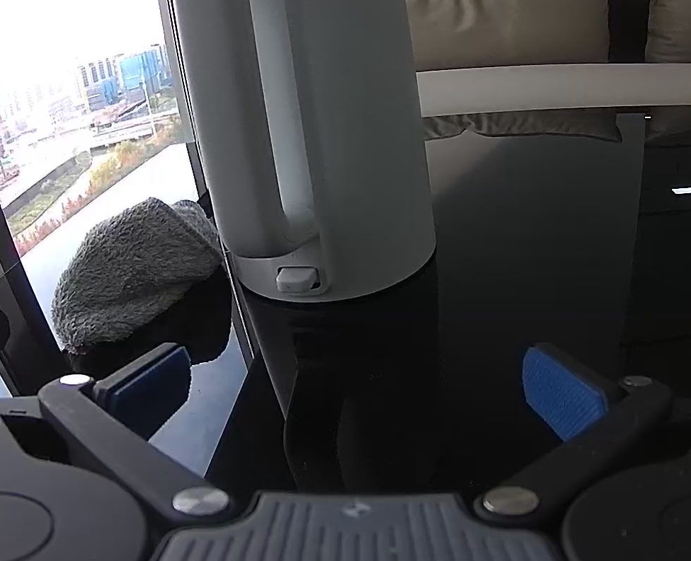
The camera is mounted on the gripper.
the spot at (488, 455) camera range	20.4 cm
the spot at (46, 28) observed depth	145.9 cm
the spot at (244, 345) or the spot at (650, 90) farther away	the spot at (650, 90)
